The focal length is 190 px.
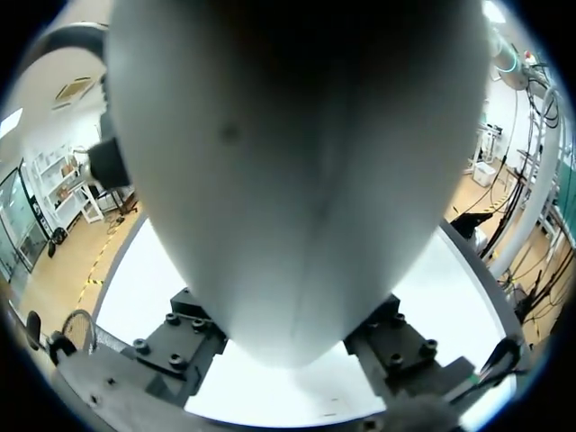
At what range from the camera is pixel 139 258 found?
0.265 meters

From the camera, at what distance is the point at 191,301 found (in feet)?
0.220

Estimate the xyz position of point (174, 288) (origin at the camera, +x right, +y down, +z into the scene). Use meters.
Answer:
(-0.159, 0.111, 0.217)

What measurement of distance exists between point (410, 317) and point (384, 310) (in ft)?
0.477

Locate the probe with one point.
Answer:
(288, 180)

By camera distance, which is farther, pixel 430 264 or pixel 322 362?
pixel 430 264

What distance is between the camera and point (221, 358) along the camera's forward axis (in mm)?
142

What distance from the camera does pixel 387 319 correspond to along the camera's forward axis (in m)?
0.065

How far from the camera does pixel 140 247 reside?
29.1 cm

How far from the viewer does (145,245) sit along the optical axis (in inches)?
11.60

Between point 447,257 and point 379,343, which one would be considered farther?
point 447,257

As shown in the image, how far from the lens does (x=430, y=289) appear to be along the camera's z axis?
17.0 cm

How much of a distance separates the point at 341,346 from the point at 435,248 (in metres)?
0.196

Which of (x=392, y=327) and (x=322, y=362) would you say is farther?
(x=322, y=362)

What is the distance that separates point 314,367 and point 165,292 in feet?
0.706

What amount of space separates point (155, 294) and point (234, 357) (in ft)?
0.501

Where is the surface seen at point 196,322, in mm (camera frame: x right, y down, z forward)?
(-38, 47, 62)

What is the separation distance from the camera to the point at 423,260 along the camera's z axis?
0.677 ft
